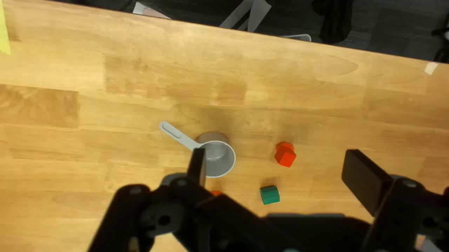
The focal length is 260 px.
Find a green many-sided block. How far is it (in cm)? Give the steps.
Location: (268, 191)
Edge pixels: (261, 196), (278, 192)
Size in the image = sqrt((278 - 261)^2 + (196 - 192)^2) = 17 px
Physical size: about 4.1 cm
Distance from the camera = focal length * physical size / size in the image = 260 * 4.1 / 17 = 62.7 cm
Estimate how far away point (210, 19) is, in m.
1.245
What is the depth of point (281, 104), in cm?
54.7
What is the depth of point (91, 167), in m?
0.546
